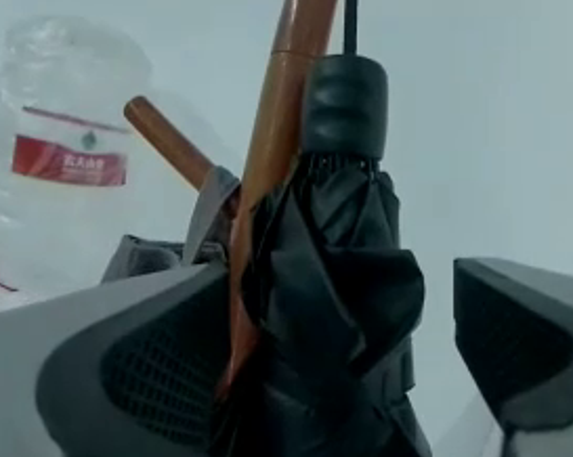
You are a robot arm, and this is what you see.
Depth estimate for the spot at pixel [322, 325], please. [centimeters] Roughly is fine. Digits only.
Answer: 12
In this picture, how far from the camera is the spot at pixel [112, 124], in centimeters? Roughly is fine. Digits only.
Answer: 51
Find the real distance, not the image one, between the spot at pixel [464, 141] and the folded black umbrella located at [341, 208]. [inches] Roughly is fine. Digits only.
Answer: 23
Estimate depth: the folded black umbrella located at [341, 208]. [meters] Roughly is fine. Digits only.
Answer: 0.12
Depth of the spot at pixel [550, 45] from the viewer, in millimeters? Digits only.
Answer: 481
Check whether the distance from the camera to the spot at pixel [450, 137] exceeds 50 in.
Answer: no
